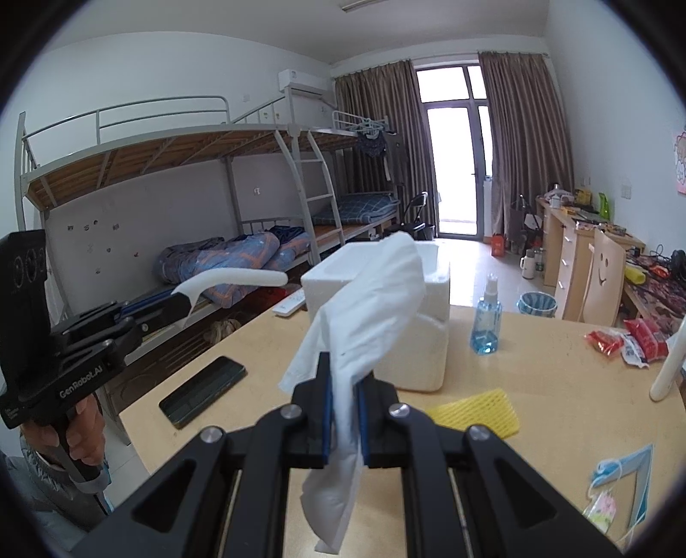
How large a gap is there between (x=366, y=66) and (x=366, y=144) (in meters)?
1.787

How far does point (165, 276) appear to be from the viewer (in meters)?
1.739

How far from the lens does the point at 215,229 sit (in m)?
2.343

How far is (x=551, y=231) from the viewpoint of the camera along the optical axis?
1.725 metres

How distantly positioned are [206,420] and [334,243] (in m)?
2.060

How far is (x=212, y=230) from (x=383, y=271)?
8.622ft

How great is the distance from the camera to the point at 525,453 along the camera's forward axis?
20.1 cm

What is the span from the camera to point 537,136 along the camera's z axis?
212.9 centimetres

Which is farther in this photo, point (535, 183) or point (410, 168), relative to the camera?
point (410, 168)

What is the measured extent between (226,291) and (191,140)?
1.025 metres

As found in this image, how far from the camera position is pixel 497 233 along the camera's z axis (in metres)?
2.960

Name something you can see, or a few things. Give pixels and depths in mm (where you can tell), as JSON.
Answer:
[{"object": "white wall-mounted air conditioner", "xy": [300, 82], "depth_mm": 2604}, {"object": "beige worktable", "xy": [536, 378], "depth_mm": 295}, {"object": "glass balcony door", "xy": [455, 168]}]

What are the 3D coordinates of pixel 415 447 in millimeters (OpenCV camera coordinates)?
(19, 42, 60)

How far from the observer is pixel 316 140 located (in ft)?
8.002

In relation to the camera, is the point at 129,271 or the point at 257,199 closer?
the point at 129,271

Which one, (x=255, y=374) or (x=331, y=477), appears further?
(x=255, y=374)

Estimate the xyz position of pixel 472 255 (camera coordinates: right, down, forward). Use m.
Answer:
(1.541, -0.445, 2.858)

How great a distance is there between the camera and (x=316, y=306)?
323 millimetres
